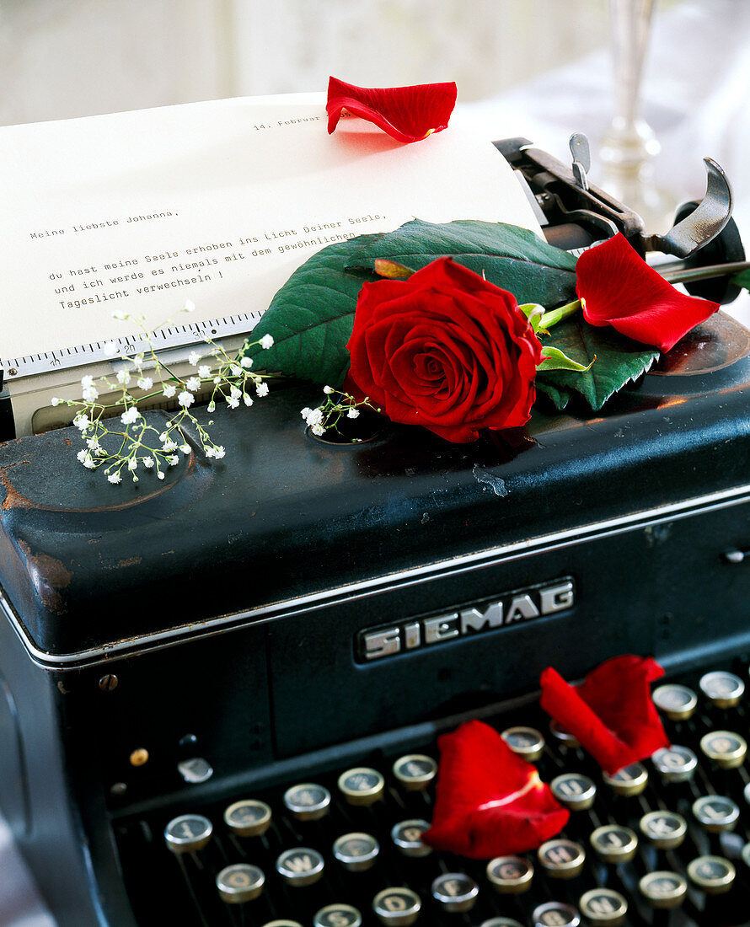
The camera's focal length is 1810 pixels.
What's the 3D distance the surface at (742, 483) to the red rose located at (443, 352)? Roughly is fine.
About 13 cm

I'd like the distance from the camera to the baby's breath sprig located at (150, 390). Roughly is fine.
About 63 cm

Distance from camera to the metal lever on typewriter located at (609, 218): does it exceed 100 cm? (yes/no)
No

